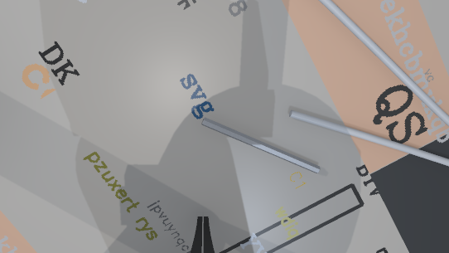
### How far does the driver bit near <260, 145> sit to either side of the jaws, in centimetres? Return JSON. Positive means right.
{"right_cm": 2.8}

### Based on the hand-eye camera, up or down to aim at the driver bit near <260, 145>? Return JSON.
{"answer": "up"}

